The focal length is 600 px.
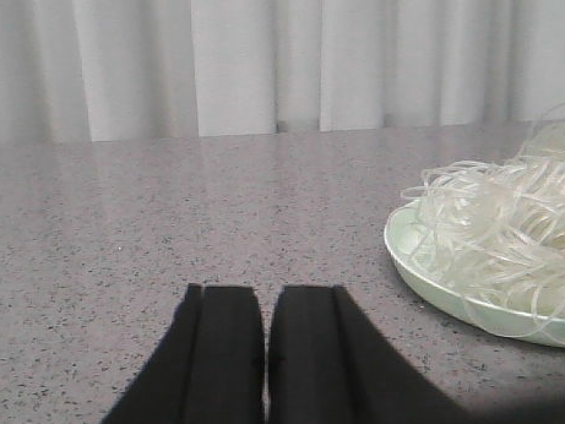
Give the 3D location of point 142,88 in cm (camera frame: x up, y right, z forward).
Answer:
(15.2, -17.3, 73.4)

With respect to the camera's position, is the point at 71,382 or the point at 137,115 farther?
the point at 137,115

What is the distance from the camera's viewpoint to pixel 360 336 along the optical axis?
9.4 centimetres

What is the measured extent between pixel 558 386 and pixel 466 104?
19.98 inches

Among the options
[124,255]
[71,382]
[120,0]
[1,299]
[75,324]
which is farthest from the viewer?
[120,0]

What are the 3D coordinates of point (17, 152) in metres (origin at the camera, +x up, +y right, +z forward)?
(0.070, -0.312, 0.702)

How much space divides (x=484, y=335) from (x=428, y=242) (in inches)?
2.27

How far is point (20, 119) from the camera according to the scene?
743 mm

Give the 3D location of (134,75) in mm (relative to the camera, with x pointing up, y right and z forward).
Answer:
(167, -181, 725)

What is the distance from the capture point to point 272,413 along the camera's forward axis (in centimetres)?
8.3

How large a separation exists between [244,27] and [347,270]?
16.23 inches

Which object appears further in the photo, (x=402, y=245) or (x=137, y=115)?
(x=137, y=115)

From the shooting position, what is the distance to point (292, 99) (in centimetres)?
74.3

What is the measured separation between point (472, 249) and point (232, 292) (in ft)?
0.70

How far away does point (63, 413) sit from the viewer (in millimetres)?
261

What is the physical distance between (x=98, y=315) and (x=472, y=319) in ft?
0.65

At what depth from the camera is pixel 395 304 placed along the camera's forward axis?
0.33 metres

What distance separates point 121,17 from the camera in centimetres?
69.7

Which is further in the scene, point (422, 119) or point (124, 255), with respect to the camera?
point (422, 119)

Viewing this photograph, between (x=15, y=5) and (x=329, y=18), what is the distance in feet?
1.21

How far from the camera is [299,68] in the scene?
72.6 cm

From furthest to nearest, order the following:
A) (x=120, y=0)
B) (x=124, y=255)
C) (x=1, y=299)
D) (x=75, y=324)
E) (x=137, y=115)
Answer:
1. (x=137, y=115)
2. (x=120, y=0)
3. (x=124, y=255)
4. (x=1, y=299)
5. (x=75, y=324)

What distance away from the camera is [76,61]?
720 millimetres
